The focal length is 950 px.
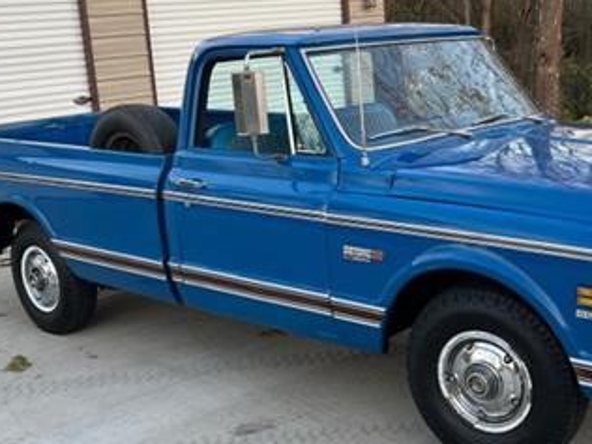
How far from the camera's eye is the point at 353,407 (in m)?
4.77

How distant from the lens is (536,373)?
3.70 metres

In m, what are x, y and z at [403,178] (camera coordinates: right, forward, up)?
(0.47, 4.10, 0.19)

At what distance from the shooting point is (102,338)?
6227mm

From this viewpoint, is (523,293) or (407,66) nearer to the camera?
(523,293)

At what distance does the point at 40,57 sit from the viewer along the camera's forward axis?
11383mm

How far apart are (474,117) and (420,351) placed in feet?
4.49

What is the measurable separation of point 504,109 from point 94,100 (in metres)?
7.80

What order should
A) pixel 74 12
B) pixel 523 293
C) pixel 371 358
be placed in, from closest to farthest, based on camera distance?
pixel 523 293
pixel 371 358
pixel 74 12

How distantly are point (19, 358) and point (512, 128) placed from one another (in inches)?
127

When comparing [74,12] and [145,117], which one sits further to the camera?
[74,12]

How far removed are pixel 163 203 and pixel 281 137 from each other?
877 mm

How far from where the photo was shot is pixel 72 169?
5761 millimetres

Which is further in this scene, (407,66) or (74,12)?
(74,12)

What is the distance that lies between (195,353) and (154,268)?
0.67 m

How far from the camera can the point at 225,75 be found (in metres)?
5.02

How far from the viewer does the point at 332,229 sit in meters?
4.32

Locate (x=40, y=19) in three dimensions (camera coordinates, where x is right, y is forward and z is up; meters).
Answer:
(-2.96, 11.34, 2.35)

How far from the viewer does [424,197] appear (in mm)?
3988

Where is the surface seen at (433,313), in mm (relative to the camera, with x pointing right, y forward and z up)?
(589, 4025, -392)

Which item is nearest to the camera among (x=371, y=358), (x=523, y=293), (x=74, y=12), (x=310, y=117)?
(x=523, y=293)

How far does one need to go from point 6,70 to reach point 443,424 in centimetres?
848

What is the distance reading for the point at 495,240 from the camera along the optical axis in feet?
12.1
